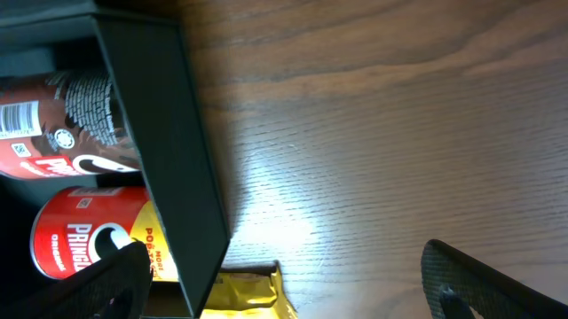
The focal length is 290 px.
Centering the tool tip on the yellow packet at x=247, y=296 calls for a sideways translation of 3.0 cm left.
In the pointing direction, the distance still to close between the jaws and the yellow packet at x=247, y=296 is 10.5 cm.
